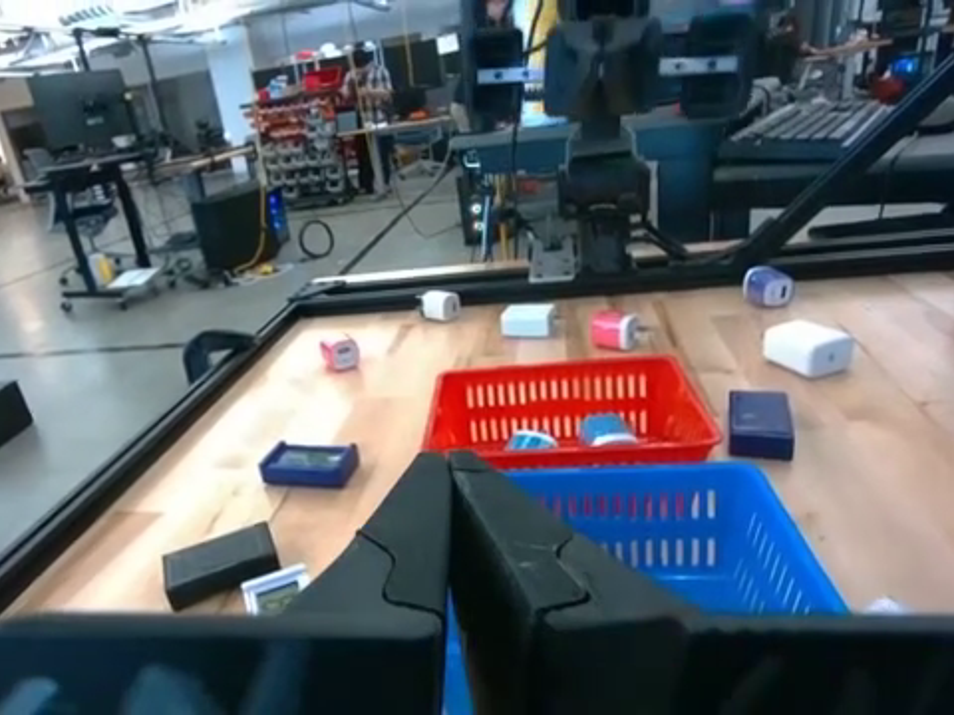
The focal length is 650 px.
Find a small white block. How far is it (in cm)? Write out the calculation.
Position in the image: (525, 318)
Endpoints: (501, 320), (555, 320)
Size in the image = 555 - 501 = 54 px
Actual size ≈ 5.1 cm
Depth = focal length · actual size / size in the image = 650 · 5.1 / 54 = 61.4 cm
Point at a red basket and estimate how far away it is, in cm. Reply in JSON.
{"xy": [493, 400], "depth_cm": 44.1}
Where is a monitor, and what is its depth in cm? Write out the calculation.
Position in the image: (78, 98)
Endpoints: (42, 119), (127, 100)
Size in the image = √((127 - 42)² + (119 - 100)²) = 87 px
Actual size ≈ 47.1 cm
Depth = focal length · actual size / size in the image = 650 · 47.1 / 87 = 351.9 cm
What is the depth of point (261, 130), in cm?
483.1
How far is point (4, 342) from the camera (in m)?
3.826
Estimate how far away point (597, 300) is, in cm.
69.3
